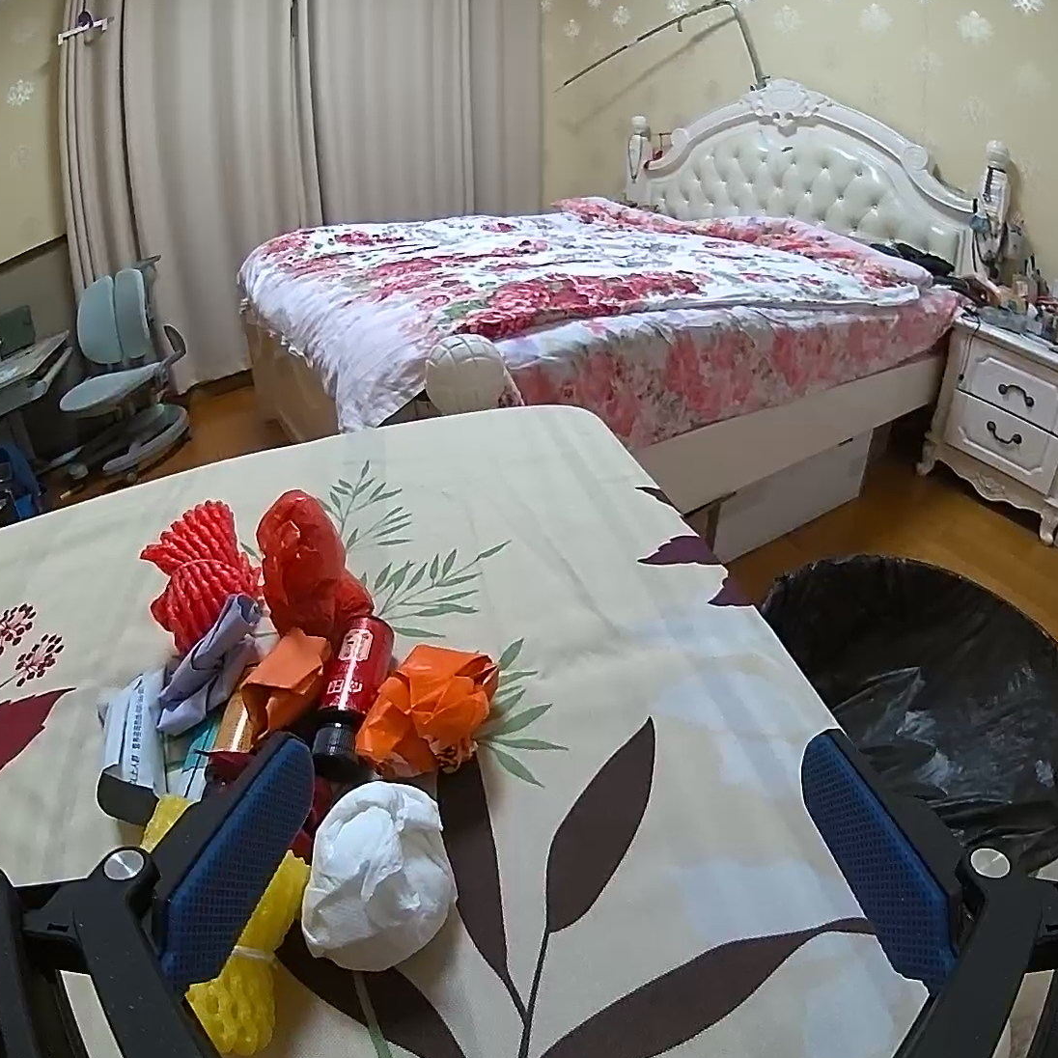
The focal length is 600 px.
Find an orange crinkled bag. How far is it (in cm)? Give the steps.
Pixel: (432, 708)
Edges: (379, 691), (479, 734)
Size in the image = sqrt((479 - 379)**2 + (734 - 691)**2) = 109 px
Physical size ~ 3.6 cm
Distance = focal length * physical size / size in the image = 600 * 3.6 / 109 = 19.8 cm
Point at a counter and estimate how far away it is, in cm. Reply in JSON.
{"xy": [654, 683], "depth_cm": 24.7}
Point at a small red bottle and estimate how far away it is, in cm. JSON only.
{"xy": [350, 683], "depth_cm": 21.4}
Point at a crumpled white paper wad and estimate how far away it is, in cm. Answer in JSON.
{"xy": [379, 877], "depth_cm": 13.4}
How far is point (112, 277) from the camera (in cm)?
172.1
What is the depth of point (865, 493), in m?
1.628
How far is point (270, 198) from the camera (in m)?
2.154
